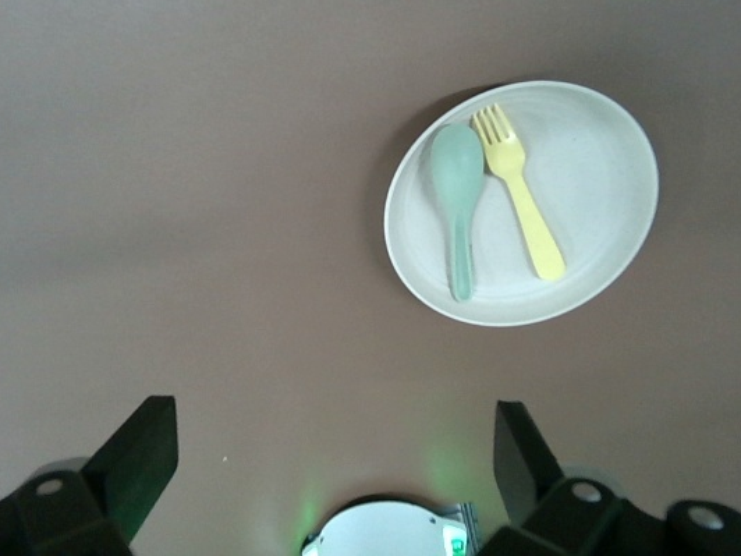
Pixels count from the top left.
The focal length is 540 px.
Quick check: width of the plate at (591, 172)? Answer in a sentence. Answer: In reality, the plate at (591, 172) is 19.8 centimeters wide.
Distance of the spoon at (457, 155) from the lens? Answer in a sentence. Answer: Seen from the camera, the spoon at (457, 155) lies at a depth of 36.7 centimeters.
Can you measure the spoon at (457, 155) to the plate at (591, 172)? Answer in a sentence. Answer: The actual distance between the spoon at (457, 155) and the plate at (591, 172) is close to 11.0 centimeters.
